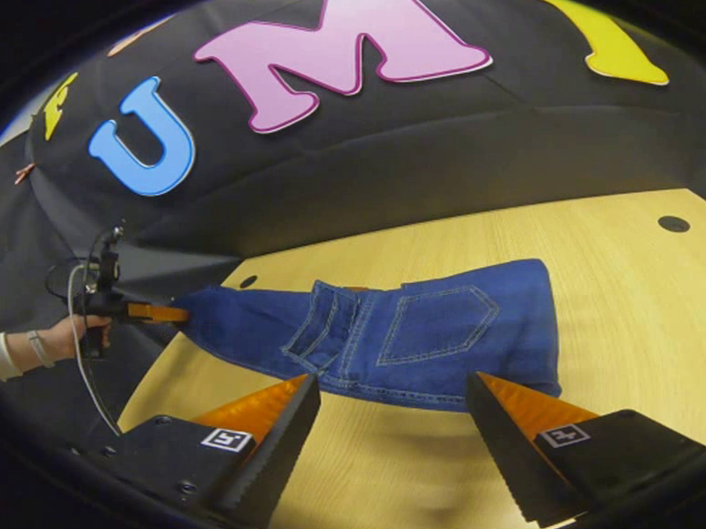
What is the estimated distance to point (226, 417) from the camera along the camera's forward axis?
8.8 cm

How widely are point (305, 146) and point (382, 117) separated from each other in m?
0.143

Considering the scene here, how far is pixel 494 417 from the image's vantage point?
9.3 centimetres

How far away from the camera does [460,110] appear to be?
33.4cm

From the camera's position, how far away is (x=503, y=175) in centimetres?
41.5

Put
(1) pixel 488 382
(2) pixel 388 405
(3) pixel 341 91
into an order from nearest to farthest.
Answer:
(1) pixel 488 382, (2) pixel 388 405, (3) pixel 341 91

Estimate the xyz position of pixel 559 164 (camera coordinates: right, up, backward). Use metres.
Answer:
(0.361, 0.218, -0.353)

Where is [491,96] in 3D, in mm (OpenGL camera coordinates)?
(195, 298, -295)

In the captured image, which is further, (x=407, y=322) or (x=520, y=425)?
(x=407, y=322)

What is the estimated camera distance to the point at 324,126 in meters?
0.399

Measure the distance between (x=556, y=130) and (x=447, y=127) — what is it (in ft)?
0.640

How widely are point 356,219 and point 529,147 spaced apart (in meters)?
0.384

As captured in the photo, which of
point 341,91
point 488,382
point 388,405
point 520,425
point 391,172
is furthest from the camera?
point 391,172

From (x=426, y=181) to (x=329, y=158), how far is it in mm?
181

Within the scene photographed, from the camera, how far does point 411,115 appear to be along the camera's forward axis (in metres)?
0.361

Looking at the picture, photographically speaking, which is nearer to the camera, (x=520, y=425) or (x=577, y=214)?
(x=520, y=425)

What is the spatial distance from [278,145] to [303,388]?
0.456 m

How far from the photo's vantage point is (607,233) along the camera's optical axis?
0.287 meters

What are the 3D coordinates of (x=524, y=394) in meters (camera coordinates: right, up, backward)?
(0.078, -0.069, -0.095)

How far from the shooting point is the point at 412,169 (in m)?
0.453

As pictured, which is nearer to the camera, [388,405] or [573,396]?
[573,396]

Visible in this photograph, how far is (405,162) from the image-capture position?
0.442m

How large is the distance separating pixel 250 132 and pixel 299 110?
0.105m
